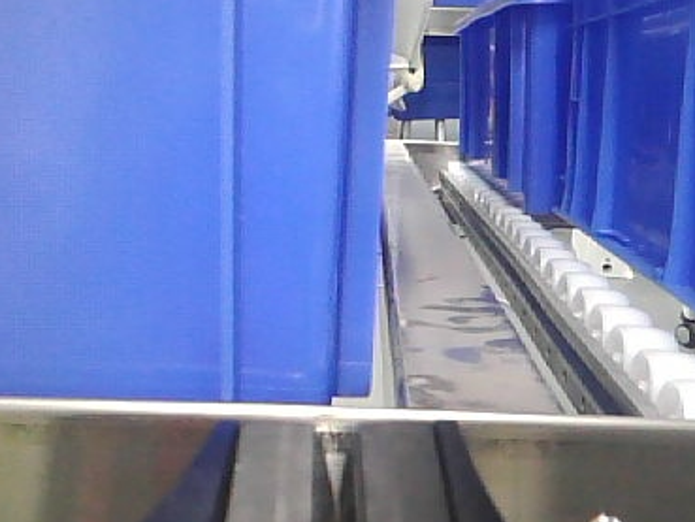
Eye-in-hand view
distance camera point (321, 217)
I'd say 0.243 m.
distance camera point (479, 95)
I'd say 0.898 m.
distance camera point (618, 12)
I'd say 0.504 m.
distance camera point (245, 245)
I'd say 0.239 m.
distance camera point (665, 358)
I'd say 0.402 m.
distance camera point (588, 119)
I'd say 0.561 m.
